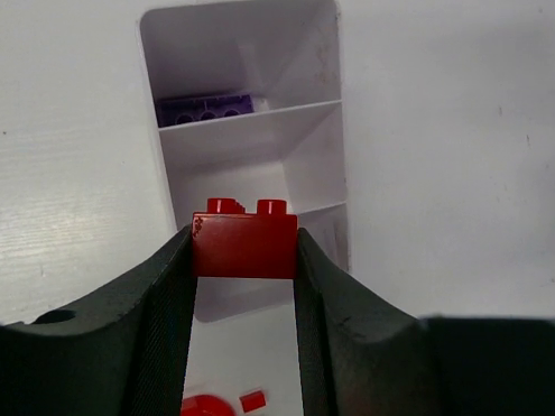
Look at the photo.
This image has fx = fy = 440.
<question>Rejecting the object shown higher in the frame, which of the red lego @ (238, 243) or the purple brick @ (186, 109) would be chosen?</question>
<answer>the red lego</answer>
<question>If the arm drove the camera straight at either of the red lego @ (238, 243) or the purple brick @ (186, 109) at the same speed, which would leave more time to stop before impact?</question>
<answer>the purple brick</answer>
